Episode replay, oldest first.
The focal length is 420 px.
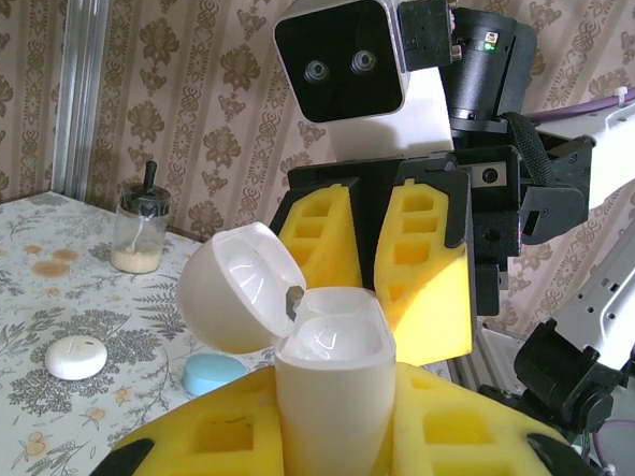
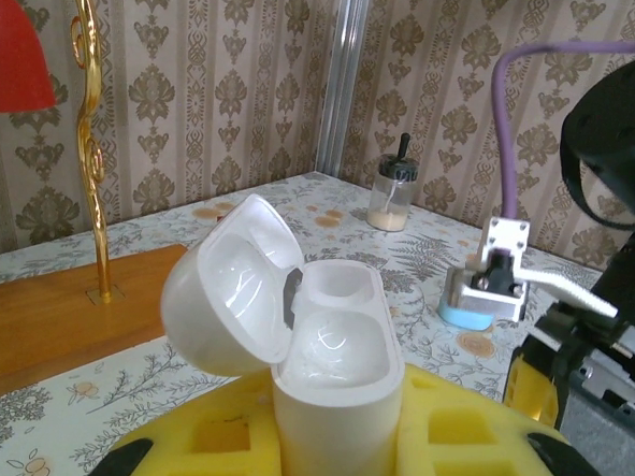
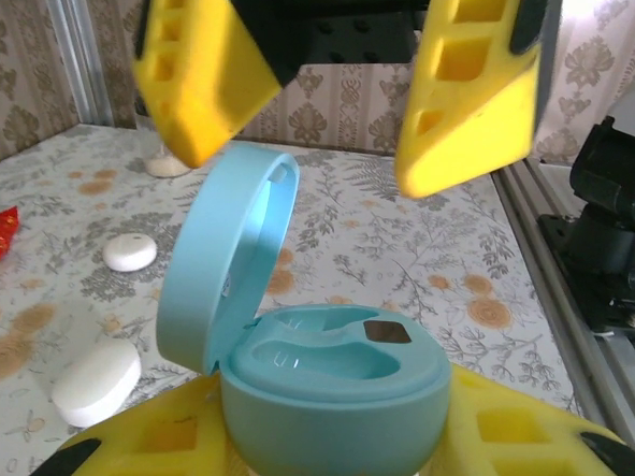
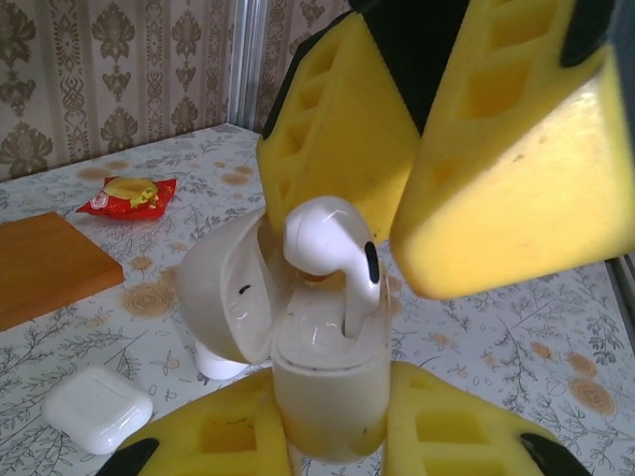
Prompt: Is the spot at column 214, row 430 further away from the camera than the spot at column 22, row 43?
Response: no

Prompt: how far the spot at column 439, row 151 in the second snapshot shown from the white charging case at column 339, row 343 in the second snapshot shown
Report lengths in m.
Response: The distance from the spot at column 439, row 151 in the second snapshot shown to the white charging case at column 339, row 343 in the second snapshot shown is 0.784 metres.

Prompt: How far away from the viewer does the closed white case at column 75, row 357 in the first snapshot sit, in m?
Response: By my estimate, the closed white case at column 75, row 357 in the first snapshot is 0.380 metres from the camera.

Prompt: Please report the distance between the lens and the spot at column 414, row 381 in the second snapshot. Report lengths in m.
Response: The depth of the spot at column 414, row 381 in the second snapshot is 0.079 metres.

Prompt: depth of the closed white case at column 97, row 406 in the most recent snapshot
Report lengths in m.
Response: The estimated depth of the closed white case at column 97, row 406 in the most recent snapshot from the camera is 0.253 metres.

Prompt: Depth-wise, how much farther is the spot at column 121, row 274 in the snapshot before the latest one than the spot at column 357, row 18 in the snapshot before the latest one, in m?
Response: Behind the spot at column 357, row 18 in the snapshot before the latest one, at a greater camera distance, sits the spot at column 121, row 274 in the snapshot before the latest one, by 0.253 metres.

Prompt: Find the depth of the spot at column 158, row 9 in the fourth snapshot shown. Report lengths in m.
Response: Measured from the camera, the spot at column 158, row 9 in the fourth snapshot shown is 0.616 metres away.

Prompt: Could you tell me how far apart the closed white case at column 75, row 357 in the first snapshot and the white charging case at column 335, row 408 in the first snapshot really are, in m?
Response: The distance of the closed white case at column 75, row 357 in the first snapshot from the white charging case at column 335, row 408 in the first snapshot is about 0.395 metres.

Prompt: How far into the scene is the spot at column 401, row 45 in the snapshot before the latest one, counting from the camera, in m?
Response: The spot at column 401, row 45 in the snapshot before the latest one is at a depth of 0.156 metres.

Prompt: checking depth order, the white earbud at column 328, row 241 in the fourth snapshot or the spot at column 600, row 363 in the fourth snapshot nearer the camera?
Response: In the comparison between the white earbud at column 328, row 241 in the fourth snapshot and the spot at column 600, row 363 in the fourth snapshot, the closer to the camera is the white earbud at column 328, row 241 in the fourth snapshot.

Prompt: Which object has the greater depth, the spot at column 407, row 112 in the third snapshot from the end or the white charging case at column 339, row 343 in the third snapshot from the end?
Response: Of the spot at column 407, row 112 in the third snapshot from the end and the white charging case at column 339, row 343 in the third snapshot from the end, the one farther from the camera is the spot at column 407, row 112 in the third snapshot from the end.

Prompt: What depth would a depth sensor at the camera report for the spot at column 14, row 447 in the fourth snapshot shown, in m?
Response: The estimated depth of the spot at column 14, row 447 in the fourth snapshot shown from the camera is 0.245 metres.

